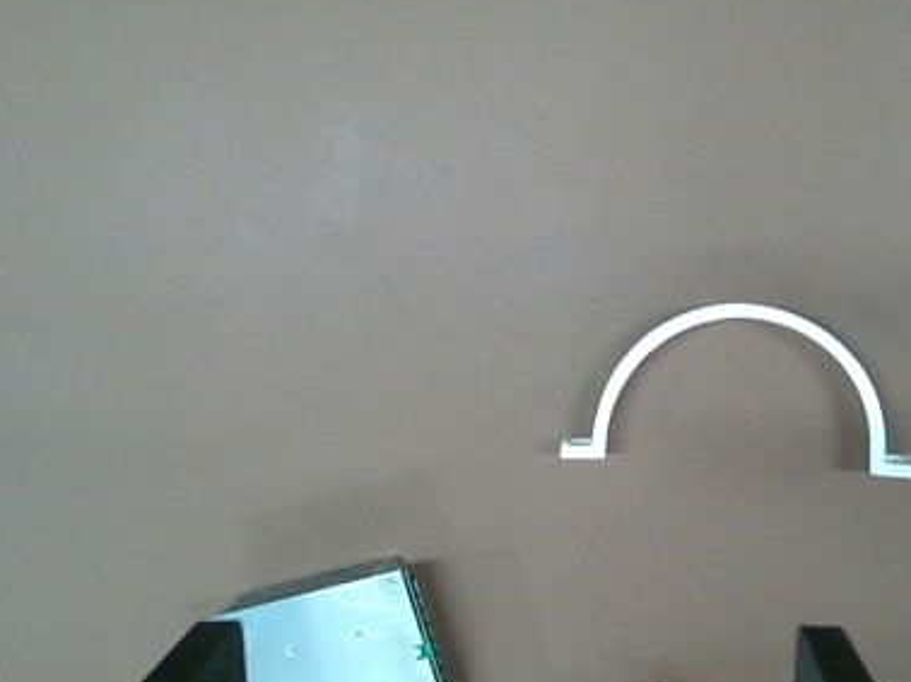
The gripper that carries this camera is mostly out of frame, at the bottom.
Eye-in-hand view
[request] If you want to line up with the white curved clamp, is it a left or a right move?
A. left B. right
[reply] B
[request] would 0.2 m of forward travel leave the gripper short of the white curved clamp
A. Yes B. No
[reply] A
